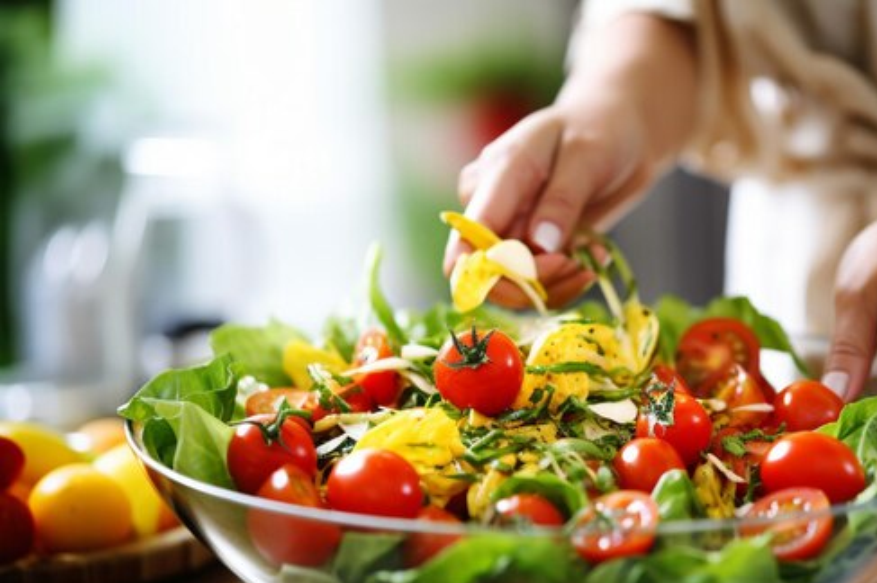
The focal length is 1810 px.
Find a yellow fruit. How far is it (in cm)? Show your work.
Location: (80, 510)
Edges: (27, 499), (132, 520)
Apparent size = √((132 − 27)² + (520 − 499)²) = 107 px
Actual size ≈ 4.6 cm
Distance = focal length × actual size / apparent size = 1810 × 4.6 / 107 = 77.8 cm
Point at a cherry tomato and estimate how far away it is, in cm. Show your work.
Location: (813, 465)
Edges: (764, 457), (863, 474)
Apparent size = √((863 − 764)² + (474 − 457)²) = 100 px
Actual size ≈ 3.7 cm
Distance = focal length × actual size / apparent size = 1810 × 3.7 / 100 = 67.0 cm
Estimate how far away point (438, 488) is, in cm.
67.9
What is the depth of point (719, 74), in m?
1.029
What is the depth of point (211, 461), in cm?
68.2
